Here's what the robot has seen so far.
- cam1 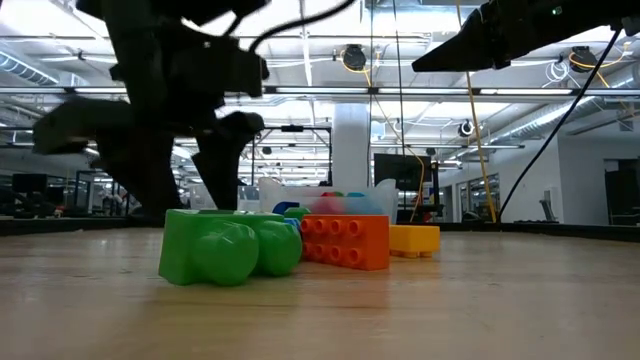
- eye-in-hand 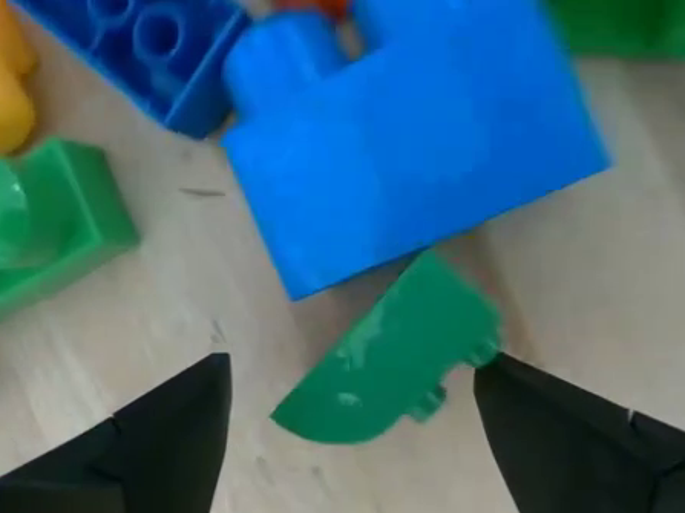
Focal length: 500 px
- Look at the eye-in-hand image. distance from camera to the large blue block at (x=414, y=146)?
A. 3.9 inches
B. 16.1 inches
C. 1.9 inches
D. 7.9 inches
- A
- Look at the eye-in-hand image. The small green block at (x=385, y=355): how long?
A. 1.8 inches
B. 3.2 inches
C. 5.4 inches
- A
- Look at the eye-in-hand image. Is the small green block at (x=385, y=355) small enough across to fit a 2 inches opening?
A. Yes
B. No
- A
